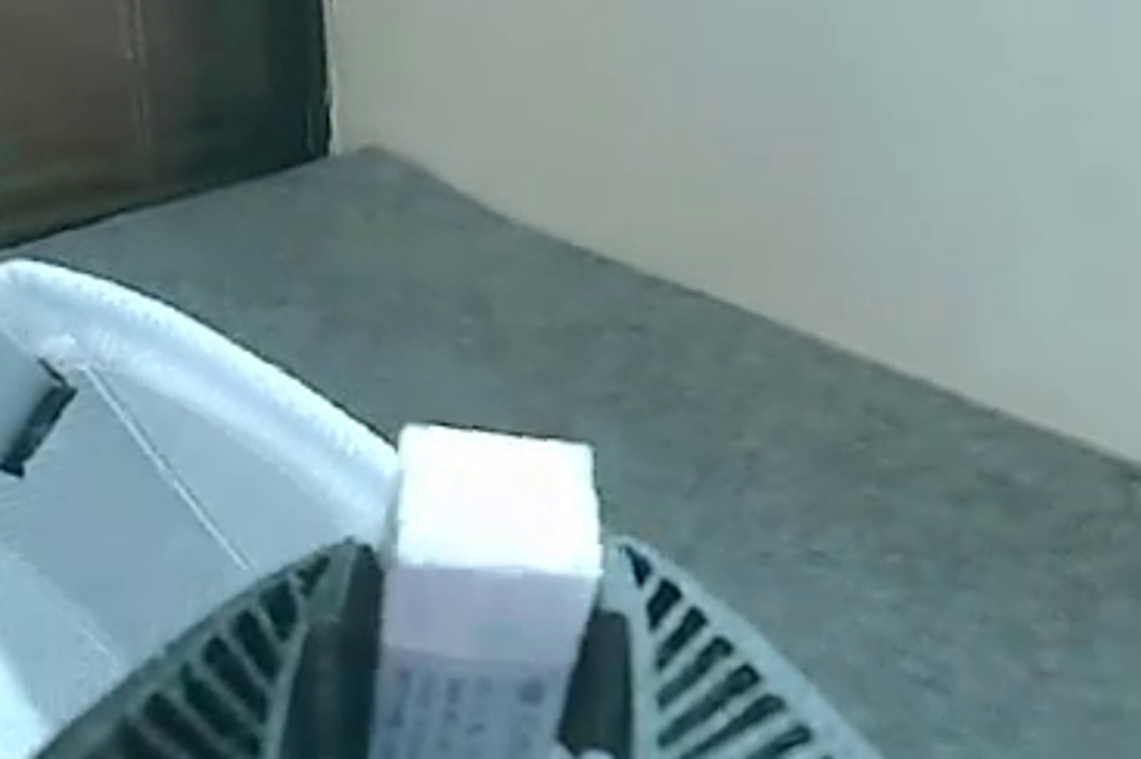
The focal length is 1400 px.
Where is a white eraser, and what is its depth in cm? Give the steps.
Position in the image: (489, 511)
Opposite edges: (376, 676), (565, 699)
Span in pixels = √((565 - 376)² + (699 - 676)²) = 190 px
Actual span ≈ 1.7 cm
Depth = focal length × actual span / span in pixels = 1400 × 1.7 / 190 = 12.5 cm
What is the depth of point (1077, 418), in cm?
54.9
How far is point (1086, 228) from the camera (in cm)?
52.5
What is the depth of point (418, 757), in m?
0.13
